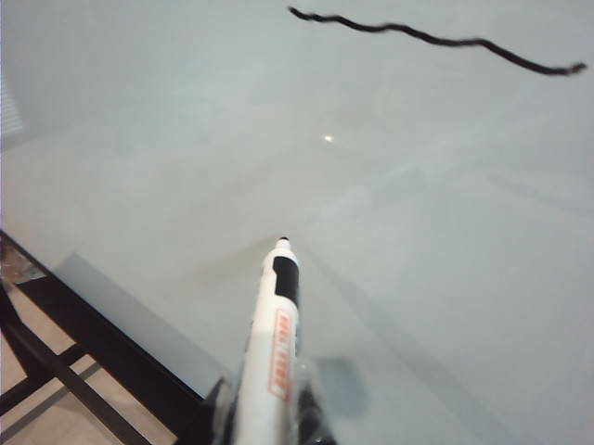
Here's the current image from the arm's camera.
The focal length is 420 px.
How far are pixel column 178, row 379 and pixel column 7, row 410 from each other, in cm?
92.3 centimetres
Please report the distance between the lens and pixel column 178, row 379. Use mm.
406 millimetres
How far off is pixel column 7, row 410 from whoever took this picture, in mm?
1030 millimetres
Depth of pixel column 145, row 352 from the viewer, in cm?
42.7 centimetres
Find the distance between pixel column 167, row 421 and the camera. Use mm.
380 millimetres
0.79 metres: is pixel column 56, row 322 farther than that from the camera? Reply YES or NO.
NO
